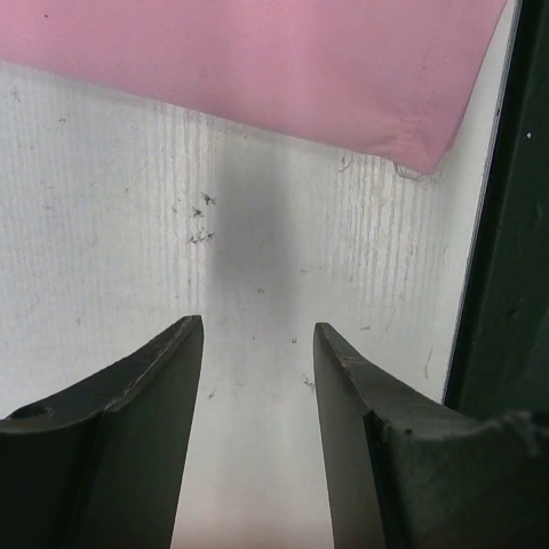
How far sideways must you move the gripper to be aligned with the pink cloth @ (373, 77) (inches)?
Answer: Should be 1.7 in right.
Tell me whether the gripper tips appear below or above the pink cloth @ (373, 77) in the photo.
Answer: In the photo, the gripper tips are below the pink cloth @ (373, 77).
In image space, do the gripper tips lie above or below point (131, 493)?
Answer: In the picture, the gripper tips are above point (131, 493).
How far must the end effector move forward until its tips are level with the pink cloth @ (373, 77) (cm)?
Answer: Around 8.8 cm forward.
